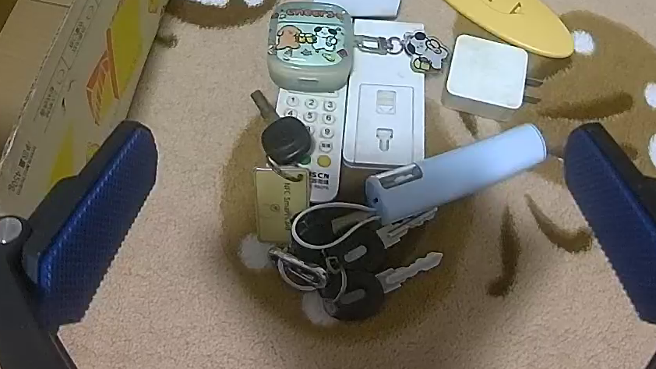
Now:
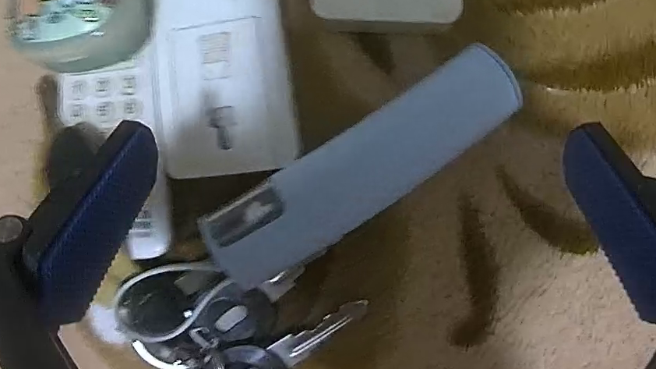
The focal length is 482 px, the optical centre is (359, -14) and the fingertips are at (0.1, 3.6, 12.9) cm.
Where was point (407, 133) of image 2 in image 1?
[488, 154]
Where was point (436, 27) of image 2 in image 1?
[505, 115]
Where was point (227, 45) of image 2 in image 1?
[393, 98]
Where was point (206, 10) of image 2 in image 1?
[383, 78]
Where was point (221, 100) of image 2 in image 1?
[385, 125]
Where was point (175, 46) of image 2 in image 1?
[362, 92]
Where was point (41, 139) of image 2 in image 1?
[246, 127]
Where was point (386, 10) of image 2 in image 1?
[483, 96]
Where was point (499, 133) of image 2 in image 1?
[529, 177]
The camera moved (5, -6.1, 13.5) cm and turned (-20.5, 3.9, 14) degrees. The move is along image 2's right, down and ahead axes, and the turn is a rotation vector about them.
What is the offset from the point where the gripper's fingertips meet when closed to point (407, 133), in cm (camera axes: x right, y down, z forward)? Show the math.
Same point in image 1: (488, 154)
Lens distortion: noticeable, but triangulation still works here
Corrected for the turn = (488, 154) rotated by (20.5, -3.9, -14) degrees = (462, -54)
Shift in y = -54 − 133 = -187 px
Pixels from centre = -54 − (-14) = -40 px
Depth = (focal length × move down − pixels from centre × move ahead) / shift = (482 × (-6.1) − (-40) × 13.5) / (-187) = (-2940.2 − (-540)) / (-187) = -2400.2 / (-187) = 12.8 cm
Right of the camera = (x − centre x) × depth / focal length = (407 − 359) × 12.8 / 482 = 1.3 cm
Down from the camera = (y − centre y) × depth / focal length = (133 − (-14)) × 12.8 / 482 = 3.9 cm
Offset = (right, down, depth) − fingertips = (1.3, 3.9, 12.8) − (0.1, 3.6, 12.9) = (1.2, 0.3, -0.1) cm
Between the fingers? yes
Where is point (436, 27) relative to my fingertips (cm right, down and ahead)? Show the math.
Same point in image 1: (505, 115)
Lens distortion: small
Corrected for the turn = (505, 115) rotated by (20.5, -3.9, -14) degrees = (473, -93)
Shift in y = -93 − 27 = -120 px
Pixels from centre = -93 − (-14) = -79 px
Depth = (focal length × move down − pixels from centre × move ahead) / shift = (482 × (-6.1) − (-79) × 13.5) / (-120) = (-2940.2 − (-1066.5)) / (-120) = -1873.7 / (-120) = 15.6 cm
Right of the camera = (x − centre x) × depth / focal length = (436 − 359) × 15.6 / 482 = 2.5 cm
Down from the camera = (y − centre y) × depth / focal length = (27 − (-14)) × 15.6 / 482 = 1.3 cm
Offset = (right, down, depth) − fingertips = (2.5, 1.3, 15.6) − (0.1, 3.6, 12.9) = (2.4, -2.3, 2.7) cm
Between the fingers? no
